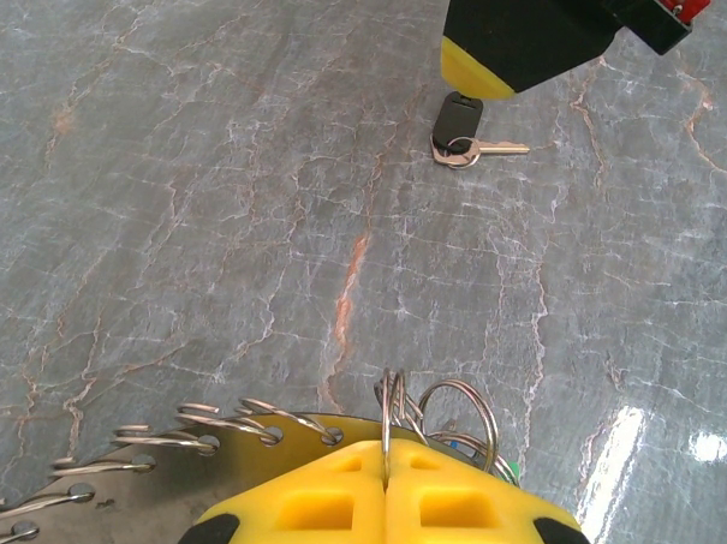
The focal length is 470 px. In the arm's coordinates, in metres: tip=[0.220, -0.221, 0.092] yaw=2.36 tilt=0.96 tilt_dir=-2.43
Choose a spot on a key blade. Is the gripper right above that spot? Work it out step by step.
Key blade: pixel (505, 148)
Where the gripper would land: (363, 502)
Gap right in the picture ≈ 0.073 m
Gap up in the picture ≈ 0.173 m
Picture right, in the arm's axes = (cos(yaw), sin(yaw)) = (cos(2.36), sin(2.36)) = (-0.710, 0.704)
Picture up, in the arm's axes = (-sin(yaw), cos(yaw)) = (-0.704, -0.710)
Move = gap right · picture right + gap up · picture up = 0.073 · (-0.710, 0.704) + 0.173 · (-0.704, -0.710) = (-0.174, -0.071) m
Target = tip + move = (0.220, -0.221) + (-0.174, -0.071) = (0.046, -0.292) m
Length of the move = √((-0.174)² + (-0.071)²) = 0.188 m
Lined up (within 0.02 m)? 0.188 ≥ 0.02, so no
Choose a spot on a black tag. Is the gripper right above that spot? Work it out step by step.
Black tag: pixel (458, 120)
Where the gripper would land: (363, 502)
Gap right in the picture ≈ 0.047 m
Gap up in the picture ≈ 0.182 m
Picture right, in the arm's axes = (cos(yaw), sin(yaw)) = (cos(2.36), sin(2.36)) = (-0.710, 0.704)
Picture up, in the arm's axes = (-sin(yaw), cos(yaw)) = (-0.704, -0.710)
Move = gap right · picture right + gap up · picture up = 0.047 · (-0.710, 0.704) + 0.182 · (-0.704, -0.710) = (-0.161, -0.096) m
Target = tip + move = (0.220, -0.221) + (-0.161, -0.096) = (0.059, -0.317) m
Length of the move = √((-0.161)² + (-0.096)²) = 0.187 m
Lined up (within 0.02 m)? 0.187 ≥ 0.02, so no
